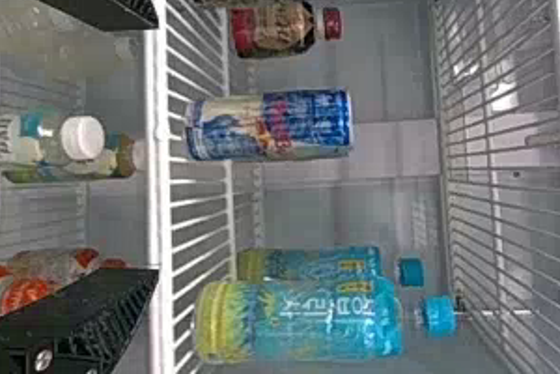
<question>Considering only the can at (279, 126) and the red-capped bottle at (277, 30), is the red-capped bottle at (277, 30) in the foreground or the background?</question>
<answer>The background</answer>
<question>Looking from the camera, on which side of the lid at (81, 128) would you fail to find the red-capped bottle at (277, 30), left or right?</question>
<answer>Left</answer>
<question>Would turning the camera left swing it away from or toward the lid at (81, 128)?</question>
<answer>Toward</answer>
